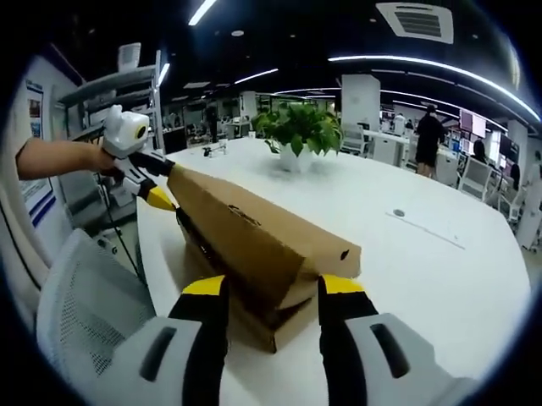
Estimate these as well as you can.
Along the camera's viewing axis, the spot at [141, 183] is 0.187 metres out.
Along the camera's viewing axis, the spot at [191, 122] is 5.714 metres out.
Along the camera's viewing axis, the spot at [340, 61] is 3.371 metres out.
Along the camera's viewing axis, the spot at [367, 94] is 4.171 metres out.
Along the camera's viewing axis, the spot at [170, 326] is 0.051 metres out.
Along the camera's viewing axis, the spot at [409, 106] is 3.959 metres out.
